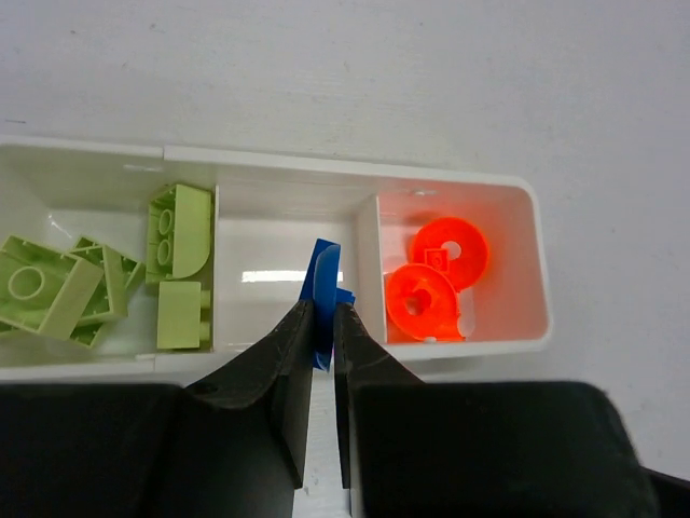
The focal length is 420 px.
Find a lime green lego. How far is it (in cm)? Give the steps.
Pixel: (178, 247)
Opposite edges: (177, 279), (181, 185)
Span in the image = sqrt((181 - 177)**2 + (279 - 185)**2) = 94 px
Real span ~ 4.7 cm
Distance = focal length * real span / span in the image = 420 * 4.7 / 94 = 21.0 cm
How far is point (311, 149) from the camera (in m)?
0.276
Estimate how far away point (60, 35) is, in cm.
24.5
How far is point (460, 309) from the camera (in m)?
0.280
